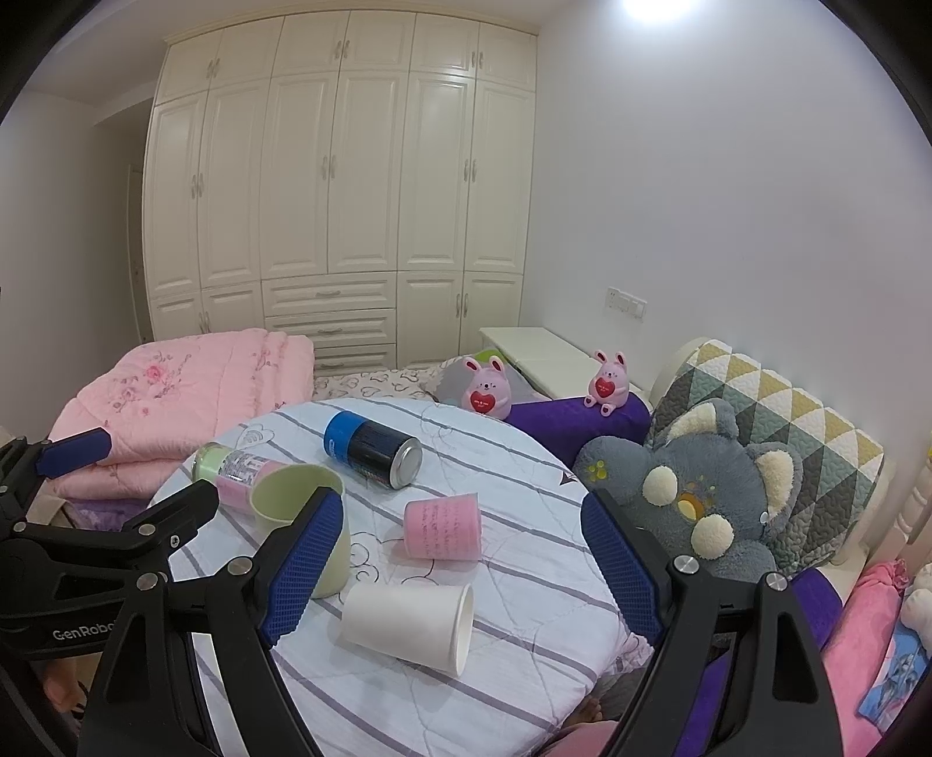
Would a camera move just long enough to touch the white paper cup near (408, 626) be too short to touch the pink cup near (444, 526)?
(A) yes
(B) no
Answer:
(A) yes
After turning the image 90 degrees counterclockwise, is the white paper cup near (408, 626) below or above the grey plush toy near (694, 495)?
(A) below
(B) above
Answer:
(A) below
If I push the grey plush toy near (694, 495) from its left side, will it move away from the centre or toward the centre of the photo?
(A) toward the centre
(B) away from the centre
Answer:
(B) away from the centre
